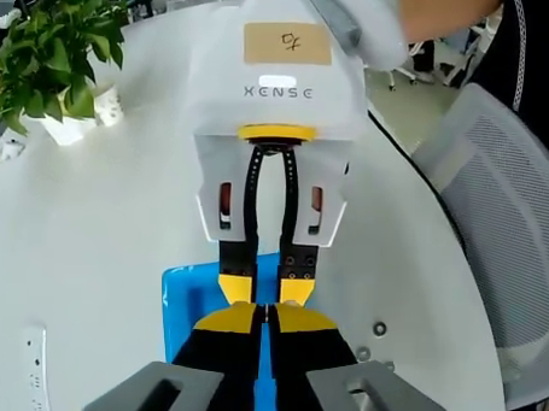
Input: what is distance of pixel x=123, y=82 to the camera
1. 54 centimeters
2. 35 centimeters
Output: 1
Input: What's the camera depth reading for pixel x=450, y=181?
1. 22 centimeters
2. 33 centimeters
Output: 2
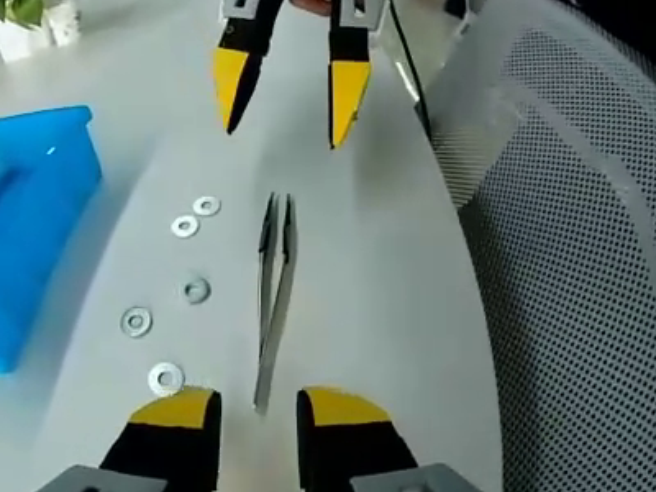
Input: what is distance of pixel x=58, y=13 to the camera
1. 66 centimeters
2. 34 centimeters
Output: 2
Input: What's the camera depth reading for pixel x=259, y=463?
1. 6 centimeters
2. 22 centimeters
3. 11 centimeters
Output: 3
